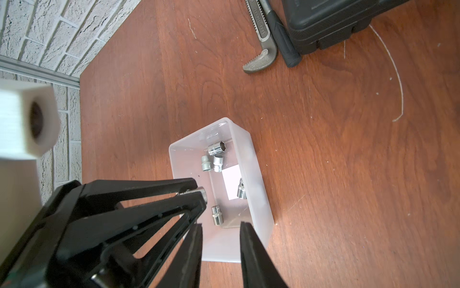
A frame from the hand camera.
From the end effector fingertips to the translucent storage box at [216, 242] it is 15 cm.
